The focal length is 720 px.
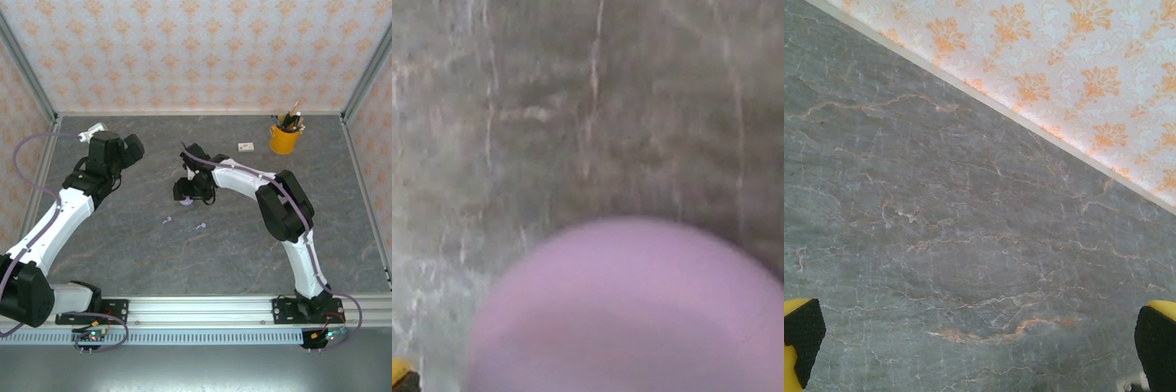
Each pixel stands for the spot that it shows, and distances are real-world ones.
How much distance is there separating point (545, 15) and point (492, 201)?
0.096ft

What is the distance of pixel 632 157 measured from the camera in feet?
0.317

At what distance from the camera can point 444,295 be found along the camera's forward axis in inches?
4.63

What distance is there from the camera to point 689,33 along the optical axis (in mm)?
88

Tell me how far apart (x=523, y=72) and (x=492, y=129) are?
0.034 feet

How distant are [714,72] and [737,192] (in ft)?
0.051

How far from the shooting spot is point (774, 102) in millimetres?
86

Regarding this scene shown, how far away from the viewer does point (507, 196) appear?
0.107 metres

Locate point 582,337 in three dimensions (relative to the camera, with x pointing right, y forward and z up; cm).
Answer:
(-0.1, 8.4, -1.6)

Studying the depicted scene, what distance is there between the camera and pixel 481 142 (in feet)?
0.348

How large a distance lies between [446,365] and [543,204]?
1.40 inches

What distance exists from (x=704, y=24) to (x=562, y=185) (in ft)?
0.101

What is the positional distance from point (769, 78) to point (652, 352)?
0.035 meters

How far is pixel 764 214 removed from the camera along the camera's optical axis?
0.091 metres

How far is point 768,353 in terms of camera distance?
0.081 m

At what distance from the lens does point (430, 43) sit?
0.343ft

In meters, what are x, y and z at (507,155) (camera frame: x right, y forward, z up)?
(-0.012, 0.105, 0.006)

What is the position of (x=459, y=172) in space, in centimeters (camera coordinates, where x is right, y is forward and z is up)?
(-1.9, 10.9, 0.4)
